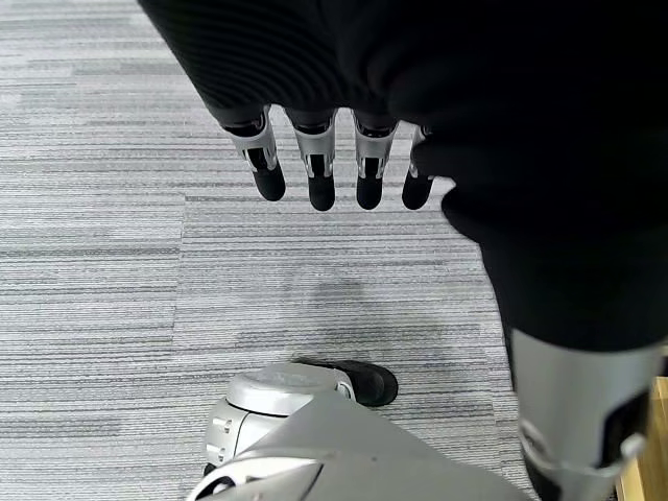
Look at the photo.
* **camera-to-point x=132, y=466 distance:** 50.7 centimeters
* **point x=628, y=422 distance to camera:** 6.8 centimeters
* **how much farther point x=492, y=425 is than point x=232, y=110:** 44.7 centimeters
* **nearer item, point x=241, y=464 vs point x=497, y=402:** Point x=241, y=464
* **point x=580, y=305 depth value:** 6.1 centimeters
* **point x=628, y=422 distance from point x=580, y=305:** 3.1 centimeters
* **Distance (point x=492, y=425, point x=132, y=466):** 57.7 centimeters
